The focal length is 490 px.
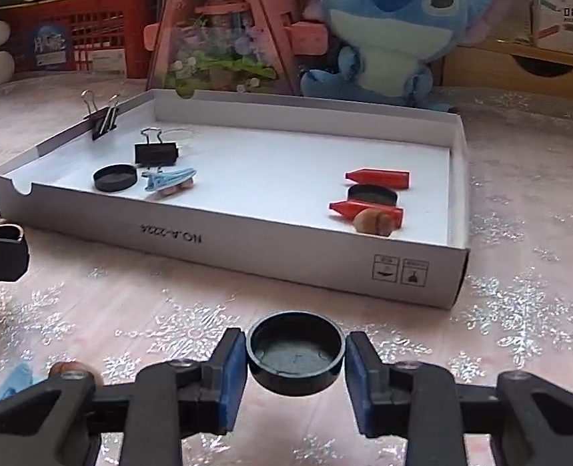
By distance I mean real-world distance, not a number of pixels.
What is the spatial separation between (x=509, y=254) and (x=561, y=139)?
0.26 metres

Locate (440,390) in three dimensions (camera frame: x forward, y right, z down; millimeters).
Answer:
(85, 28, 29)

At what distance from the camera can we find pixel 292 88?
0.51 meters

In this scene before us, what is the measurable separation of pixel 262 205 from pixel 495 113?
0.33m

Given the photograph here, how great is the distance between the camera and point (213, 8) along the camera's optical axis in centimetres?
50.4

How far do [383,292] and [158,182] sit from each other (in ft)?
0.57

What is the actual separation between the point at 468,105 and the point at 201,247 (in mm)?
386

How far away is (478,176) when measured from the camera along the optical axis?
0.38m

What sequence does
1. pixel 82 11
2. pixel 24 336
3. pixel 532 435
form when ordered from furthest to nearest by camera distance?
pixel 82 11
pixel 24 336
pixel 532 435

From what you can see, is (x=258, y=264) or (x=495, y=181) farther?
(x=495, y=181)

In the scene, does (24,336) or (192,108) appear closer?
(24,336)

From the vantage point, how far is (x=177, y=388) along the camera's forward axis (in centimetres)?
9.5

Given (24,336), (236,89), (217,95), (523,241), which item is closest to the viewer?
(24,336)

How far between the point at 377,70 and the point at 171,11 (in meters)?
0.24

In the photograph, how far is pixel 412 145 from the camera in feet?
1.39

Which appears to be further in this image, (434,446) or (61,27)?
(61,27)

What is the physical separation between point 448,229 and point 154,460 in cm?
26.7

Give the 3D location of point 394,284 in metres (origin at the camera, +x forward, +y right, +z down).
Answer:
(0.240, 0.053, 0.025)

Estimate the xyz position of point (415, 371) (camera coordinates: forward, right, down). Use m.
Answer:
(0.096, 0.026, 0.028)

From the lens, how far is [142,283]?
25.5cm

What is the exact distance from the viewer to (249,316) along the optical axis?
0.773ft

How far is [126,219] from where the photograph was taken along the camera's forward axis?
0.27 m

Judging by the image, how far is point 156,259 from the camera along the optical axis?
0.899ft
